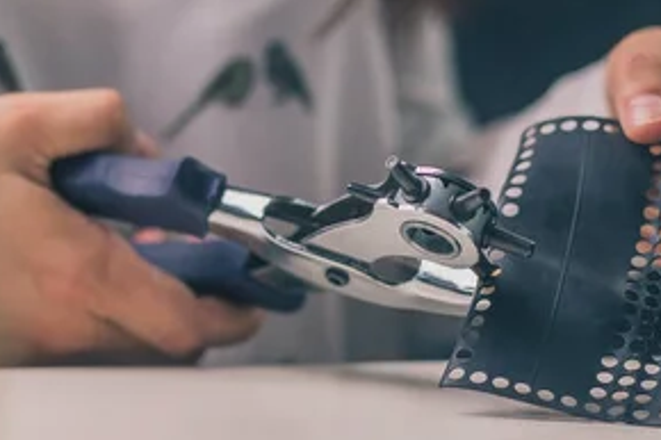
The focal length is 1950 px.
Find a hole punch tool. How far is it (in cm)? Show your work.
Location: (297, 235)
Opposite edges: (55, 190), (529, 254)
Span in pixels = sqrt((529 - 55)^2 + (254 - 190)^2) = 478 px
Actual span: about 17.8 cm
Distance = focal length * actual span / span in pixels = 1950 * 17.8 / 478 = 72.6 cm
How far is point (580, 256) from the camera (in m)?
0.69
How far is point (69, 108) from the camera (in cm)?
76.6
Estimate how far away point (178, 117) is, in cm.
86.6
